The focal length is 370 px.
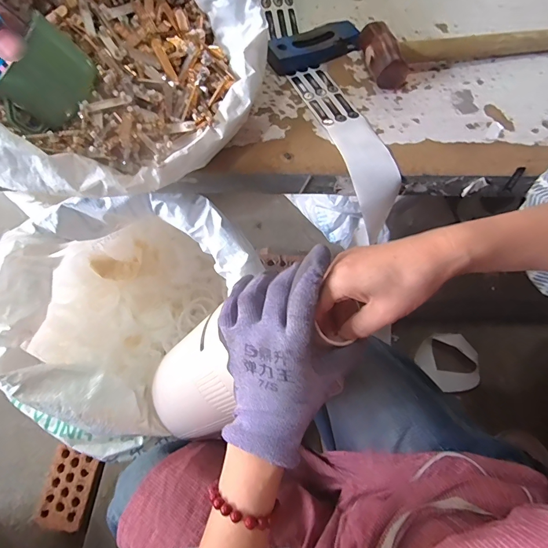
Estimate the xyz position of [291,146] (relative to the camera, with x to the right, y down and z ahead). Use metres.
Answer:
(0.022, -0.163, 0.468)

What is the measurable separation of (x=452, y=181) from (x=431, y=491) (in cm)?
36.4

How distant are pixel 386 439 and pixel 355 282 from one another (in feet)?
0.957

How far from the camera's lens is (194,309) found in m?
0.659

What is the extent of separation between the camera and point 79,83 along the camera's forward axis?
0.414 metres

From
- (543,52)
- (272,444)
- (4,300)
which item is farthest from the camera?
(543,52)

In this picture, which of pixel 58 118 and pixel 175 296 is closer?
pixel 58 118

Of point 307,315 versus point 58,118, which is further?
point 58,118

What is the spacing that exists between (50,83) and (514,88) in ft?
1.939

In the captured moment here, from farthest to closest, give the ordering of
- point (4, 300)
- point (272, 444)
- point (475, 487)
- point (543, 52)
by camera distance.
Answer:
point (543, 52) > point (4, 300) > point (475, 487) > point (272, 444)

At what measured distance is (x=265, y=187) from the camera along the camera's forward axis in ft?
1.604

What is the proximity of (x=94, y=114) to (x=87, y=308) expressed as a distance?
13.37 inches

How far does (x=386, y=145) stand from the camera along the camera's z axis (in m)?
0.466

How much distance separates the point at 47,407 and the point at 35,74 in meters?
0.382

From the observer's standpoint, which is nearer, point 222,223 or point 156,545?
point 156,545

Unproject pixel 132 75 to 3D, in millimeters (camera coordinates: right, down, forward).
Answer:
(-169, -237, 439)

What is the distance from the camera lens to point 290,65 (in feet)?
1.748

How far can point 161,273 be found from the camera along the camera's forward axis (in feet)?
2.043

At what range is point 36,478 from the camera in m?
0.918

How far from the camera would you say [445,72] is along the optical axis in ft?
1.755

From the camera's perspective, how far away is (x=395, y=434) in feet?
1.490

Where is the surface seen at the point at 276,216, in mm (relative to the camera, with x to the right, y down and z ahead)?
(7, -200, 1275)

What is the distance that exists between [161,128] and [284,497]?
480mm
